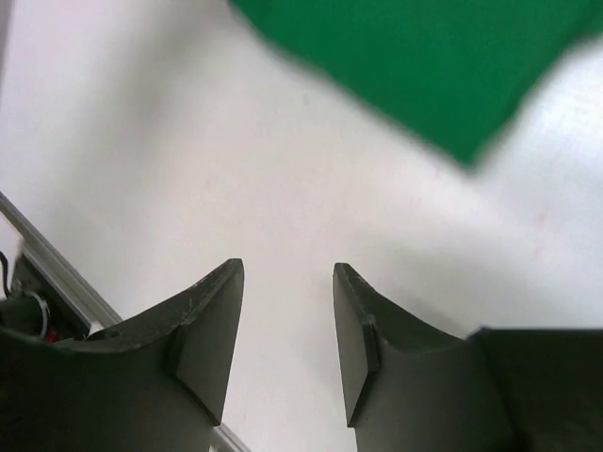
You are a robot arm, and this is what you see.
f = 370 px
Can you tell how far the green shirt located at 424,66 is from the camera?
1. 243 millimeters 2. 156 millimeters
1
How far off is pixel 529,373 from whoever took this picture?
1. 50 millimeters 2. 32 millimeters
2
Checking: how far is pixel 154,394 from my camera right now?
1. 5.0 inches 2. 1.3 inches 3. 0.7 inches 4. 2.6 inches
4
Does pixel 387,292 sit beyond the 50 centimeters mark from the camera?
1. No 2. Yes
1
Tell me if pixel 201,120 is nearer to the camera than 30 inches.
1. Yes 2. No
1
